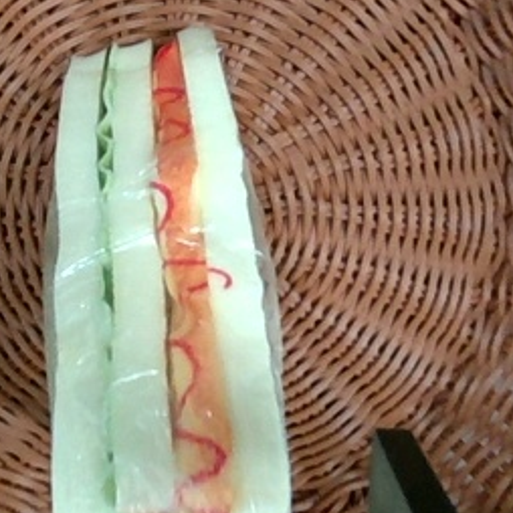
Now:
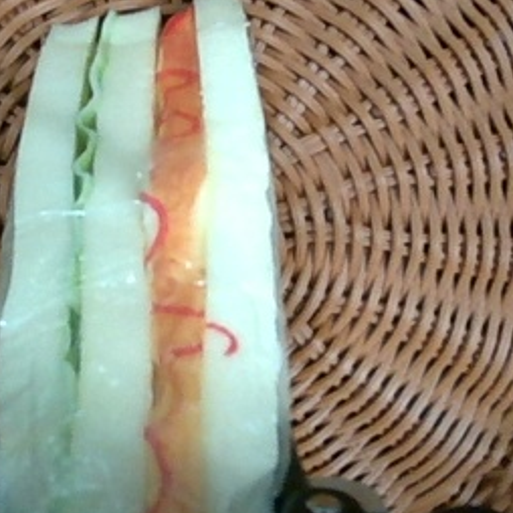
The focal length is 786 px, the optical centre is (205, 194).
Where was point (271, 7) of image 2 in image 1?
[246, 35]
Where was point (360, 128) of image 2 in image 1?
[319, 125]
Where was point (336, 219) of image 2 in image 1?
[304, 196]
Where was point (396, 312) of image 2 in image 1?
[355, 268]
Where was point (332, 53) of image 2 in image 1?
[295, 68]
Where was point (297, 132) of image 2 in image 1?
[271, 130]
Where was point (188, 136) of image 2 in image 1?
[182, 138]
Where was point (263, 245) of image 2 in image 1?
[243, 214]
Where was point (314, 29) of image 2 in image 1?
[280, 50]
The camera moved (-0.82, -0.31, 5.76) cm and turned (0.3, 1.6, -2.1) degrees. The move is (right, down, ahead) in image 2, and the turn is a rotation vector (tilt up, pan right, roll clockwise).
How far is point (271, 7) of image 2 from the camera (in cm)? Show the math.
Match in image 1: (246, 35)
Lens distortion: small
Corrected for the turn = (246, 35) rotated by (-0.3, -1.6, 2.1) degrees = (230, 41)
Disparity in x = 230 - 271 = -41 px
Pixels from centre = 230 - 205 = 25 px
Depth = (focal length * move right - pixels from centre * move ahead) / disparity = (786 * (-0.82) - 25 * 5.76) / (-41) = (-644.52 - 144) / (-41) = -788.52 / (-41) = 19.2 cm
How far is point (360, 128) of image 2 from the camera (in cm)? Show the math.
Match in image 1: (319, 125)
Lens distortion: small
Corrected for the turn = (319, 125) rotated by (-0.3, -1.6, 2.1) degrees = (299, 133)
Disparity in x = 299 - 360 = -61 px
Pixels from centre = 299 - 205 = 94 px
Depth = (focal length * move right - pixels from centre * move ahead) / disparity = (786 * (-0.82) - 94 * 5.76) / (-61) = (-644.52 - 541.44) / (-61) = -1185.96 / (-61) = 19.4 cm
